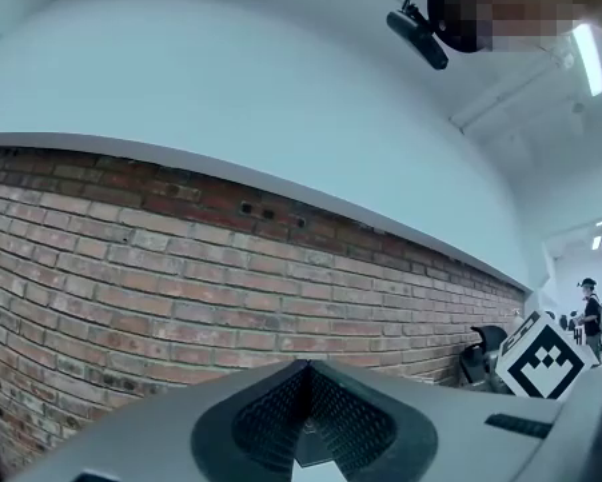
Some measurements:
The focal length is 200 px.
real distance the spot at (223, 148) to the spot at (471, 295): 162.9 centimetres
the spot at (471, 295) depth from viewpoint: 108.4 centimetres
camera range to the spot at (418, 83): 147.5 centimetres
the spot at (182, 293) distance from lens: 53.4 centimetres
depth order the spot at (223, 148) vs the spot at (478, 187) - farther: the spot at (478, 187)
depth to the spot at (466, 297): 104.9 centimetres
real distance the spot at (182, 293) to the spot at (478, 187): 208.0 centimetres
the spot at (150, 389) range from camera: 41.0 centimetres
